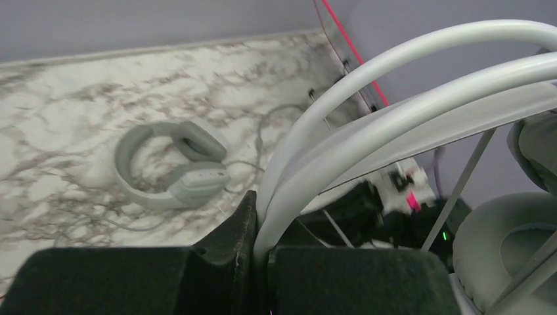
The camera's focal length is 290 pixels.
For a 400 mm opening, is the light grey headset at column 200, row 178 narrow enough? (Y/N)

Y.

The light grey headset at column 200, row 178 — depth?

49.7 cm.

